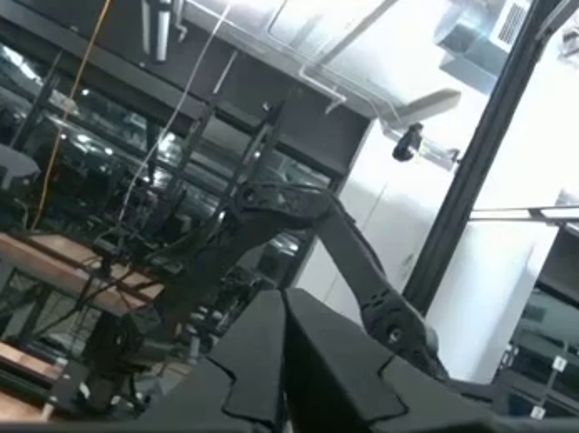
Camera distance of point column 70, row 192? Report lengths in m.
4.49
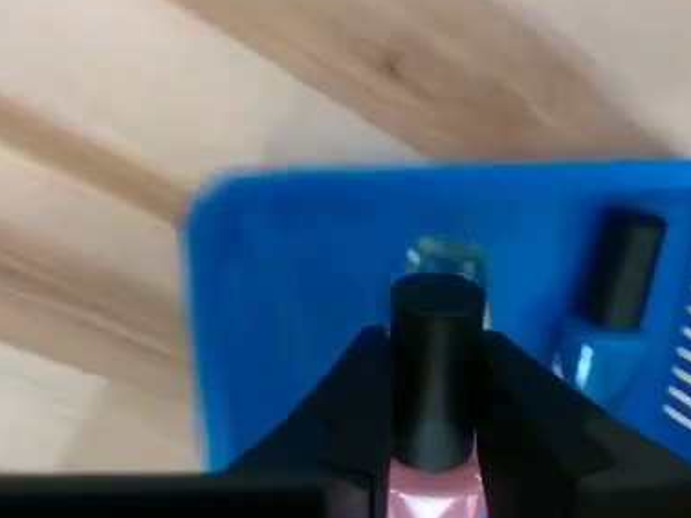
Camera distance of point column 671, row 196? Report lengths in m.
0.16
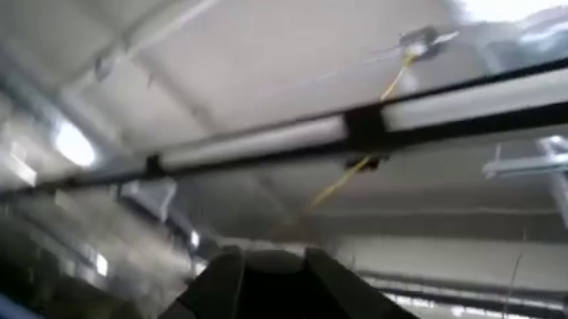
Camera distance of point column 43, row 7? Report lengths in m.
2.75
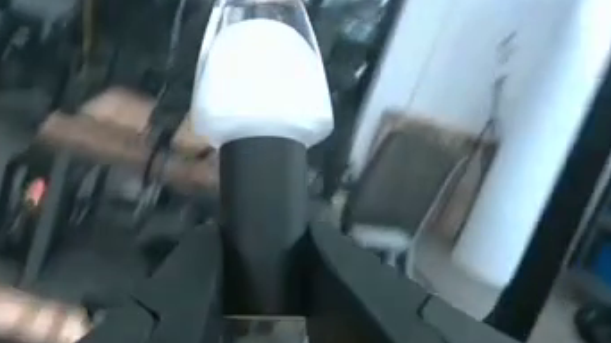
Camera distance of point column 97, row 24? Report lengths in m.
4.30
